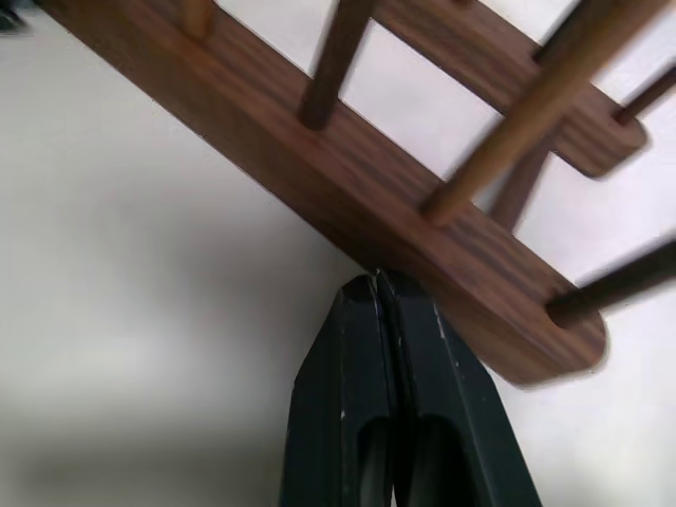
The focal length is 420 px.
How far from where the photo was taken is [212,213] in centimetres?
10.1

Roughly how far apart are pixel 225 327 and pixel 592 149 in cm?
15.4

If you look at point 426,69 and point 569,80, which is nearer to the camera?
point 569,80

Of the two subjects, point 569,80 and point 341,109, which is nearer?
point 569,80

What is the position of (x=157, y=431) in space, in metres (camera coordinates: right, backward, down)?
(-0.034, -0.081, 0.035)

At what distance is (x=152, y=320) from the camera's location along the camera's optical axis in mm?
88

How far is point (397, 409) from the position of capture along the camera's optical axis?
2.43 inches

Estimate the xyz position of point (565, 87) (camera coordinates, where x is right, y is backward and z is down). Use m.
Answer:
(0.036, -0.065, -0.026)

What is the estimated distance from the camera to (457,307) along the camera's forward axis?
0.318 feet

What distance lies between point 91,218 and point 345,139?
0.060 m

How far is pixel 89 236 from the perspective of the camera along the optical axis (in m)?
0.091

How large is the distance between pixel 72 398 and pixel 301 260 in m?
0.055

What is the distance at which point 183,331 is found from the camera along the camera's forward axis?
0.089 meters

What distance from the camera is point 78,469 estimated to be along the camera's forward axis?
0.075m

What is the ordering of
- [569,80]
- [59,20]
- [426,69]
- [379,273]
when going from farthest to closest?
[426,69]
[59,20]
[379,273]
[569,80]

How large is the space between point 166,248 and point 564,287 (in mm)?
93

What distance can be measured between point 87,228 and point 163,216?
0.016 m

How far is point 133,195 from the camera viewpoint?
9.7 centimetres

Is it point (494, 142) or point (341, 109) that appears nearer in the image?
point (494, 142)

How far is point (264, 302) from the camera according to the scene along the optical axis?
0.315 feet

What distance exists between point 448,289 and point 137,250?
70mm

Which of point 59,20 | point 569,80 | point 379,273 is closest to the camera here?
point 569,80

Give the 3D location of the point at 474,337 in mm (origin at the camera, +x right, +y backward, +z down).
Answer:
(35, -102, 21)
